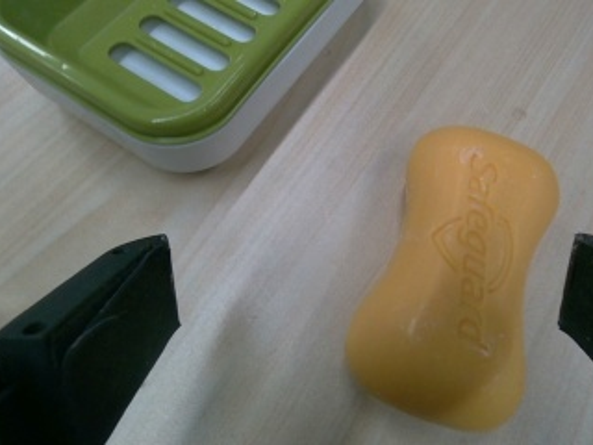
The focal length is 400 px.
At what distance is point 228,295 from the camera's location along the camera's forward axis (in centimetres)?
13.7

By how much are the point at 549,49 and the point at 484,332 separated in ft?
0.451

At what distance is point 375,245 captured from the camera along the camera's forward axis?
14.1 cm

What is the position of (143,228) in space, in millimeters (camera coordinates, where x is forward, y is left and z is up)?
(146, 53, -2)

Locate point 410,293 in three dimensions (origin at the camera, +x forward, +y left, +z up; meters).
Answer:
(0.111, -0.032, -0.020)

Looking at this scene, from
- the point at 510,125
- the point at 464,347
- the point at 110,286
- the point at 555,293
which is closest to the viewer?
the point at 110,286

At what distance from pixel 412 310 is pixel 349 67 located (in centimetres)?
10.6

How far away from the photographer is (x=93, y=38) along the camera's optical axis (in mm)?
161

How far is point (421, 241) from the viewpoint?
11.7 cm

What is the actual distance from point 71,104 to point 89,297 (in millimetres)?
95

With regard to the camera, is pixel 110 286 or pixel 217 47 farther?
pixel 217 47

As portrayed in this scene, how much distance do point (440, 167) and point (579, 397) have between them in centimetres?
8.7

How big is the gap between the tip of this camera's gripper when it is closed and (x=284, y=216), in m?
0.041

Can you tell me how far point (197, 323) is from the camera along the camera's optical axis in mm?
134

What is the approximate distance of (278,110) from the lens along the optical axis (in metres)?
0.160

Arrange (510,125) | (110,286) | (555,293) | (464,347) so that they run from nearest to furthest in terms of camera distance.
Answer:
(110,286) → (464,347) → (555,293) → (510,125)

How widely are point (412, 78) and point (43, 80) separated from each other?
133 millimetres

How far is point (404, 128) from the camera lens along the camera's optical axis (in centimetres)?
15.6

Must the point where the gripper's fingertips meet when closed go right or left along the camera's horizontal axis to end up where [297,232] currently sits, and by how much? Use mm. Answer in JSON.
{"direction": "left", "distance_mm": 18}

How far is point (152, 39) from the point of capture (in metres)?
0.165

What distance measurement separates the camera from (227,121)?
12.7 centimetres

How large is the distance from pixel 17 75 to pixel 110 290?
0.472ft

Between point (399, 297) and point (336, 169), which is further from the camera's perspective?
point (336, 169)

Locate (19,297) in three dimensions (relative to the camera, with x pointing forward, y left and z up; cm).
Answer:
(13.8, 9.0, -2.5)

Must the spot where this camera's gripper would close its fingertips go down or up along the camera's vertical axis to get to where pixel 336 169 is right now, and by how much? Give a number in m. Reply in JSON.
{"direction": "up", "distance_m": 0.027}

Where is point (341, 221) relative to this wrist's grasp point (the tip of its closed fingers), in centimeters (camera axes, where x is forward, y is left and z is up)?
(3.2, 0.2, 0.8)
